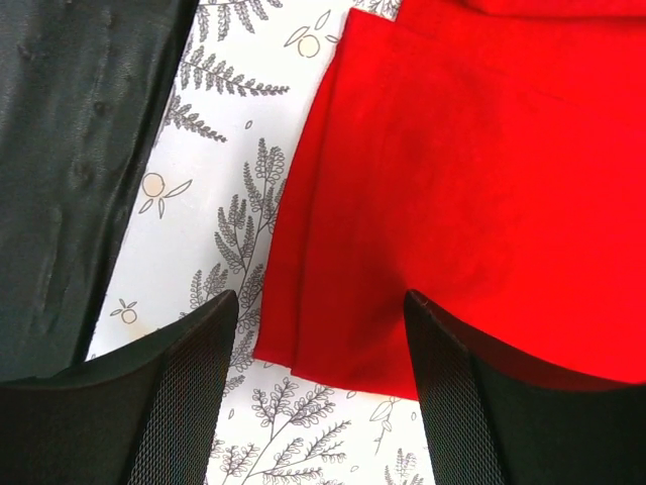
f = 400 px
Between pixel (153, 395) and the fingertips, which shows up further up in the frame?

the fingertips

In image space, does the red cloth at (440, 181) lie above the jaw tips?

yes

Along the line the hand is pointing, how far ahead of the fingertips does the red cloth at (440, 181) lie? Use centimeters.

3.0

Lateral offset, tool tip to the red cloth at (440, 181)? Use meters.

0.044 to the right

